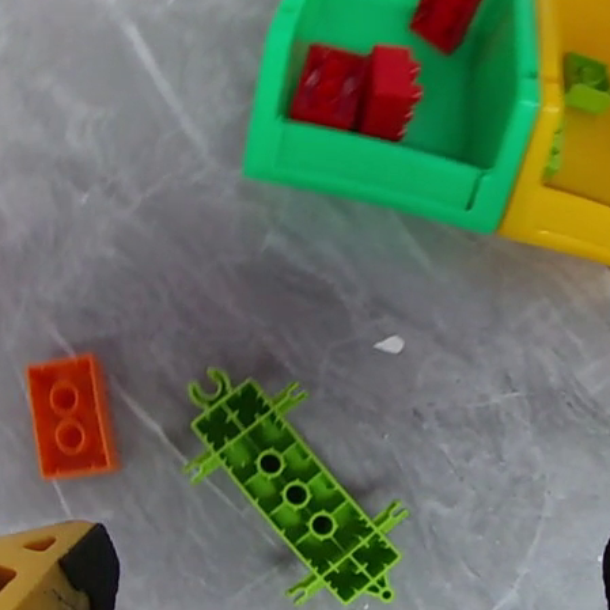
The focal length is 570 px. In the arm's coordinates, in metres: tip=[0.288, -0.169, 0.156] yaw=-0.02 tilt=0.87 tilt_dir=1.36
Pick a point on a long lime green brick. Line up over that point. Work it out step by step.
Long lime green brick: pixel (295, 489)
Where the gripper would land: (295, 519)
Gap right in the picture ≈ 0.000 m
Gap up in the picture ≈ 0.013 m
Picture right, in the arm's axes = (cos(yaw), sin(yaw)) = (cos(-0.02), sin(-0.02)) = (1.000, -0.020)
Picture up, in the arm's axes = (-sin(yaw), cos(yaw)) = (0.020, 1.000)
Move = gap right · picture right + gap up · picture up = 0.000 · (1.000, -0.020) + 0.013 · (0.020, 1.000) = (0.000, 0.013) m
New position = tip + move = (0.288, -0.169) + (0.000, 0.013) = (0.288, -0.156) m
Distance to move = √(0.000² + 0.013²) = 0.013 m
Already lined up (within 0.02 m)? 0.013 < 0.02, so yes
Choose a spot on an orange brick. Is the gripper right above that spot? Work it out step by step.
Orange brick: pixel (71, 415)
Where the gripper would land: (295, 519)
Gap right in the picture ≈ -0.094 m
Gap up in the picture ≈ 0.035 m
Picture right, in the arm's axes = (cos(yaw), sin(yaw)) = (cos(-0.02), sin(-0.02)) = (1.000, -0.020)
Picture up, in the arm's axes = (-sin(yaw), cos(yaw)) = (0.020, 1.000)
Move = gap right · picture right + gap up · picture up = -0.094 · (1.000, -0.020) + 0.035 · (0.020, 1.000) = (-0.093, 0.037) m
New position = tip + move = (0.288, -0.169) + (-0.093, 0.037) = (0.195, -0.132) m
Distance to move = √((-0.093)² + 0.037²) = 0.100 m
Lined up (within 0.02 m)? 0.100 ≥ 0.02, so no
